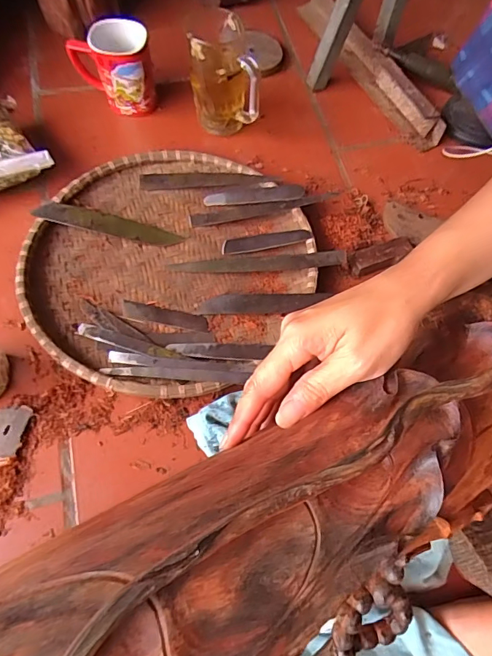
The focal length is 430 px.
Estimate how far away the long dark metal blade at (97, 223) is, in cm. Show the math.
Endpoints: (36, 207), (181, 241)
Actual size ≈ 18.5 cm
Size in pixels = √((181 − 36)² + (241 − 207)²) = 149 px
Depth = focal length × actual size ÷ size in pixels = 430 × 18.5 ÷ 149 = 53.4 cm
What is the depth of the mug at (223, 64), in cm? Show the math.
Endpoints: (219, 9), (230, 135)
Actual size ≈ 17.2 cm
Size in pixels = √((230 − 219)² + (135 − 9)²) = 126 px
Depth = focal length × actual size ÷ size in pixels = 430 × 17.2 ÷ 126 = 58.7 cm
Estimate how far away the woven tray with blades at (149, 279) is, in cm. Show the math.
Endpoints: (14, 275), (318, 275)
Actual size ≈ 36.4 cm
Size in pixels = 318 − 14 = 304 px
Depth = focal length × actual size ÷ size in pixels = 430 × 36.4 ÷ 304 = 51.5 cm
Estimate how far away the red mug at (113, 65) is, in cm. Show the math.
Endpoints: (119, 17), (119, 114)
Actual size ≈ 13.6 cm
Size in pixels = 114 − 17 = 97 px
Depth = focal length × actual size ÷ size in pixels = 430 × 13.6 ÷ 97 = 60.3 cm
